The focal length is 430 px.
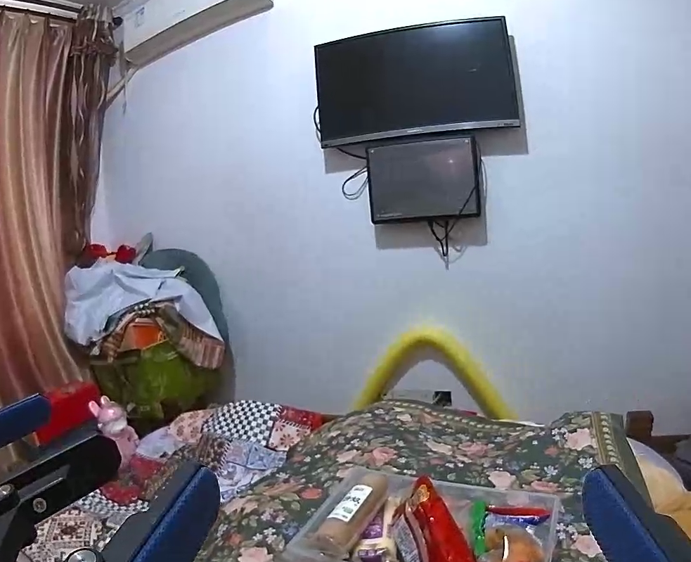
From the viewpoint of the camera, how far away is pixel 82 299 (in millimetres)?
1659

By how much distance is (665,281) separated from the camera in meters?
1.261

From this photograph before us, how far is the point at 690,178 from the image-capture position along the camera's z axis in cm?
117.1

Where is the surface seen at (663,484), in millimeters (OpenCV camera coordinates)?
(444, 271, 439)

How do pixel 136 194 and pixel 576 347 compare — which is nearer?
pixel 576 347

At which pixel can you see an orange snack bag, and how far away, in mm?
(514, 558), 287 mm

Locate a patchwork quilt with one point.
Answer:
(243, 439)

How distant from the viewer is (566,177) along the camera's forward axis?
1.354 metres

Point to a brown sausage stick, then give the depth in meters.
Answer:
(350, 513), 0.390 meters

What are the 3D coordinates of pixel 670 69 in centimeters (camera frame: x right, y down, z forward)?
(113.5, -84.7, 113.1)

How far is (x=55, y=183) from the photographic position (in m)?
1.767

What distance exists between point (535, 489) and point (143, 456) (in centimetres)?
102.6

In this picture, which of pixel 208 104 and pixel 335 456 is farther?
pixel 208 104

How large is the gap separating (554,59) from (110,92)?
2168 millimetres

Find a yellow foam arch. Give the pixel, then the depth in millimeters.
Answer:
(422, 337), 1600 millimeters

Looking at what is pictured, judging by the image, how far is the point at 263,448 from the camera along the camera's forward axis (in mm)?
1087

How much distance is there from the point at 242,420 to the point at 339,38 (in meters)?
1.452

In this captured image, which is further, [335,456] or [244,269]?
[244,269]

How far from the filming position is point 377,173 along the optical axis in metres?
1.522

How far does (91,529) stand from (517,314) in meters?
1.477

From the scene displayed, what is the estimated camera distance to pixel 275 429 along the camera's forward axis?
1.122 metres

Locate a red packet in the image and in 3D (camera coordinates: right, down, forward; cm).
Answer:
(440, 534), at (7.9, 21.7, 32.4)
